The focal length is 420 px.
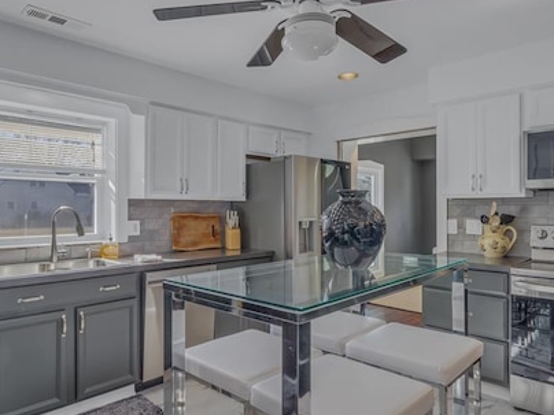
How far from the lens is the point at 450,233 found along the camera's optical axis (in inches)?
144

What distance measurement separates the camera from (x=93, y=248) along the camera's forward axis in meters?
3.27

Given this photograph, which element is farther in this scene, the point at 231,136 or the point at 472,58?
the point at 231,136

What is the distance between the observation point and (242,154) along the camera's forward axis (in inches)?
159

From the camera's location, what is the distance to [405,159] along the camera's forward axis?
6374 mm

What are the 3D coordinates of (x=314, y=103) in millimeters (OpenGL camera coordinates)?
(404, 1122, -4594)

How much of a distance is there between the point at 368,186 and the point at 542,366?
3.72m

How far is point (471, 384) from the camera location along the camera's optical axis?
1.78 m

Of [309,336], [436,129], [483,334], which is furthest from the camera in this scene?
[436,129]

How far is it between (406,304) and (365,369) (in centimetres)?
398

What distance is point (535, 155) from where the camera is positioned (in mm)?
2984

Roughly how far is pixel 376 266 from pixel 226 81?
2.59 meters

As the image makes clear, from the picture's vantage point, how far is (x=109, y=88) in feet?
10.2

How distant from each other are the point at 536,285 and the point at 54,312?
299 cm

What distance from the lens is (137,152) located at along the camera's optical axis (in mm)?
3399

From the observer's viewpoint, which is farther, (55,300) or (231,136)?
(231,136)

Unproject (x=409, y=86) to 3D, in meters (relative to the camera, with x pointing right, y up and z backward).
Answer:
(1.22, 1.11, -3.96)

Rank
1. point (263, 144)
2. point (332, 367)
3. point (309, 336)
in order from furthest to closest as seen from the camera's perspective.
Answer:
point (263, 144) → point (332, 367) → point (309, 336)

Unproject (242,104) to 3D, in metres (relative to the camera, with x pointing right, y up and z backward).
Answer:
(-0.34, 0.98, -4.04)

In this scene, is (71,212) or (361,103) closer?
(71,212)

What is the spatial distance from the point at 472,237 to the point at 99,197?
122 inches

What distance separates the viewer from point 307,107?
474 centimetres

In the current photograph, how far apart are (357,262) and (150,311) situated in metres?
1.82
